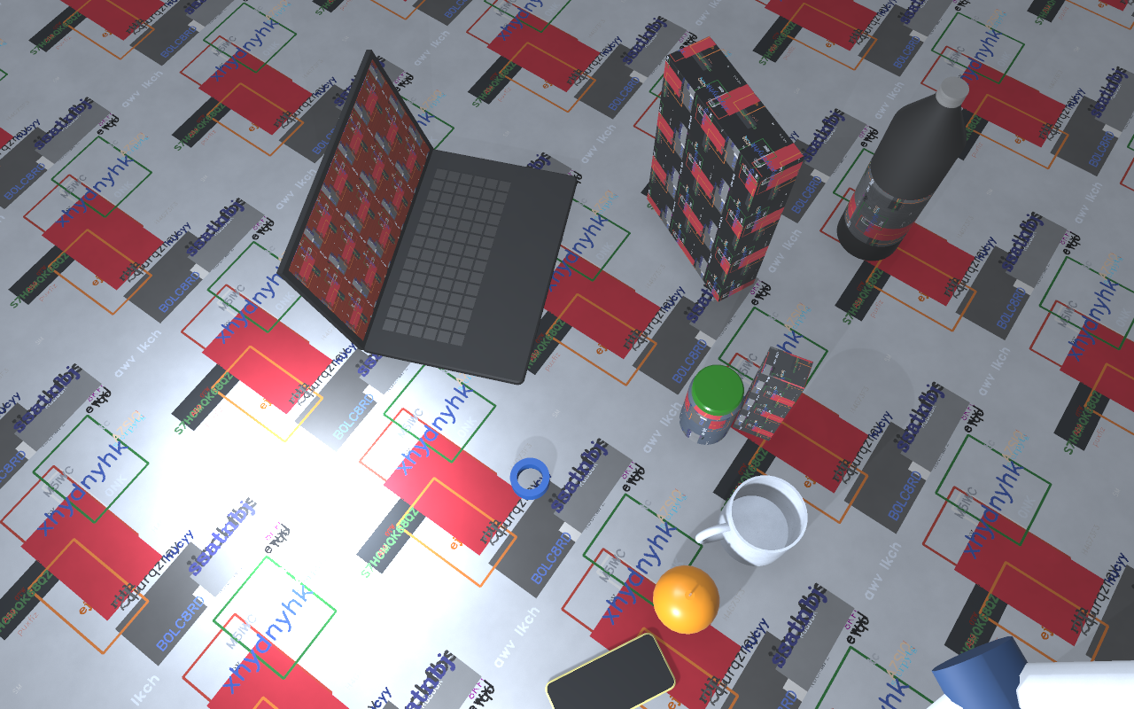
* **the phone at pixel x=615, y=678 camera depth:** 102 cm.
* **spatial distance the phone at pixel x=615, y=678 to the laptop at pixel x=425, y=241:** 63 cm.
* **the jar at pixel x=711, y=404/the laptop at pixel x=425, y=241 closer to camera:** The jar.
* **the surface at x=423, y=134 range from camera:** 127 cm.
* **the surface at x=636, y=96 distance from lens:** 135 cm.
